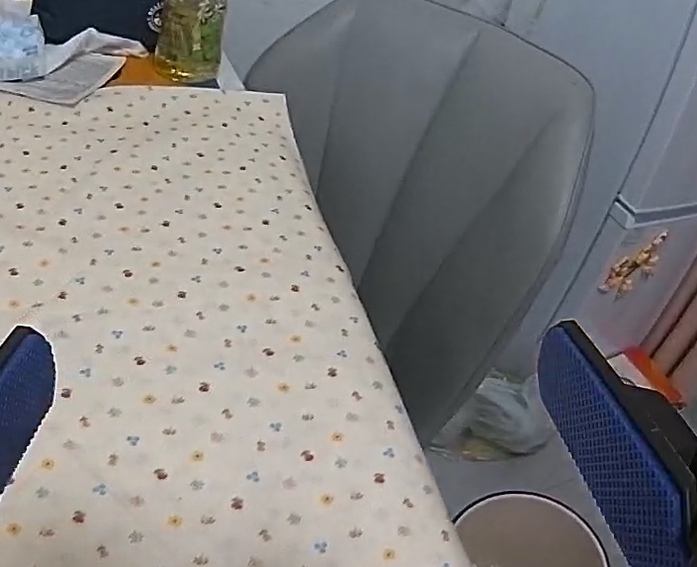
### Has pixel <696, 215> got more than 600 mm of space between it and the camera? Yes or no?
yes

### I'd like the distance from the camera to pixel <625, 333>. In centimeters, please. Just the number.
145.5

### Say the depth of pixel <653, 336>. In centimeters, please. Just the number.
153.8

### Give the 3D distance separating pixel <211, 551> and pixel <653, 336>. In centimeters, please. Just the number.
153.5

